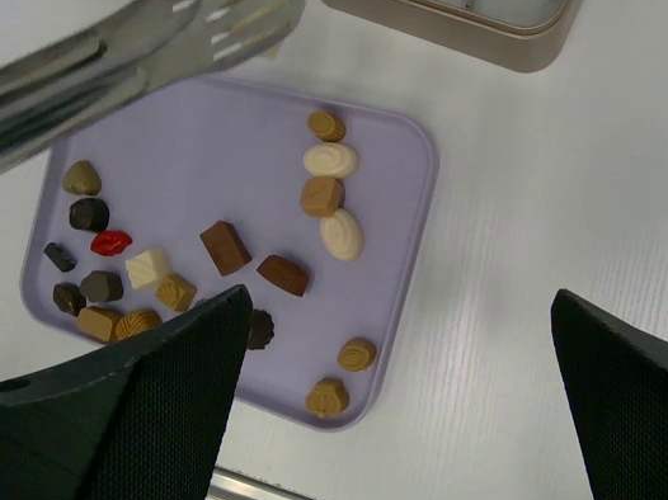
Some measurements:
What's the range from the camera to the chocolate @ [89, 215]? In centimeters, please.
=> around 37.9 centimeters
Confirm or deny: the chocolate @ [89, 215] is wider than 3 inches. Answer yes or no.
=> no
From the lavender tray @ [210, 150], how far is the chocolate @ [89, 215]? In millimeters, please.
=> around 108 millimeters
